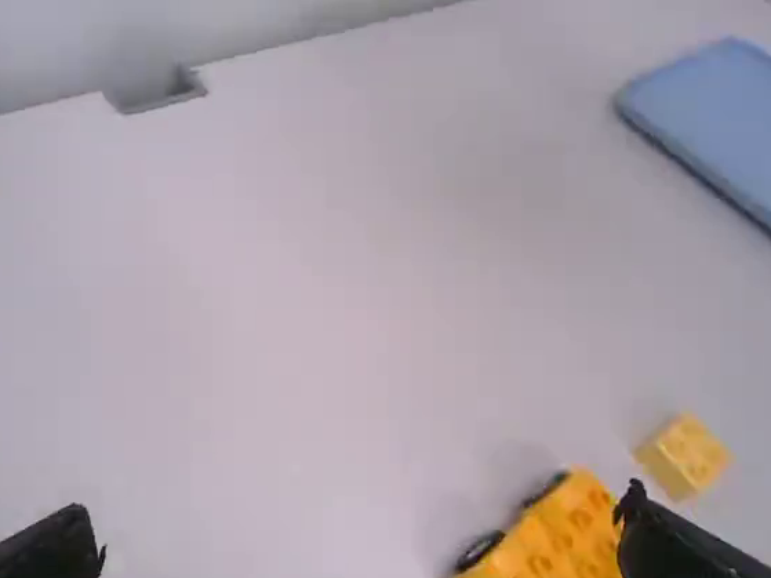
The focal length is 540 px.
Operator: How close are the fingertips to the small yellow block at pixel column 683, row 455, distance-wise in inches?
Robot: 10.2 inches
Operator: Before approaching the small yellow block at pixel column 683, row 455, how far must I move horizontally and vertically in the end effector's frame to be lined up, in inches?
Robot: right 6.8 inches, down 4.3 inches
